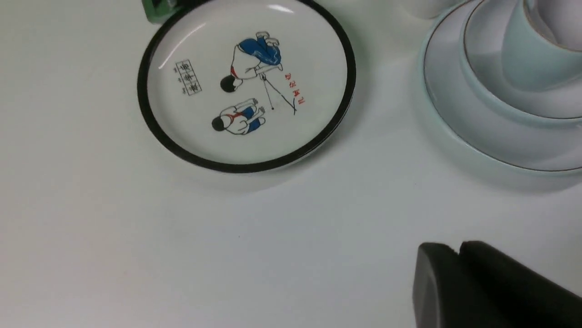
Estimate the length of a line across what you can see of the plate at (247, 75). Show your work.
Actual size ≈ 18.5 cm
Edge pixels: (137, 86), (354, 86)
Size in the image = 354 - 137 = 217 px
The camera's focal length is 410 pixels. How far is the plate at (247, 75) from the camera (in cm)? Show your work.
Distance = focal length · actual size / size in the image = 410 · 18.5 / 217 = 35.0 cm
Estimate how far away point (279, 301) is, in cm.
30.6
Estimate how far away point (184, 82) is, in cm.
37.1
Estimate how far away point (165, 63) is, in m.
0.38
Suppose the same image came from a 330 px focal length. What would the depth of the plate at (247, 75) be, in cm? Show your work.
Distance = focal length · actual size / size in the image = 330 · 18.5 / 217 = 28.1 cm
